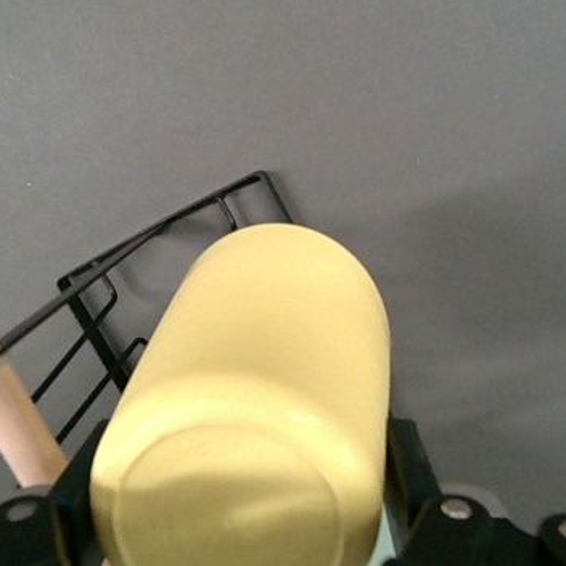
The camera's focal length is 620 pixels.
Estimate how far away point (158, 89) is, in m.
0.325
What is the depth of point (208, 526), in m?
0.116
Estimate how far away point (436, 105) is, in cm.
31.2
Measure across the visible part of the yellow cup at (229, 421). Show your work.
Actual span ≈ 5.5 cm
Opposite edges: (112, 415), (385, 431)
Span in pixels = √((385 - 112)² + (431 - 415)²) = 273 px
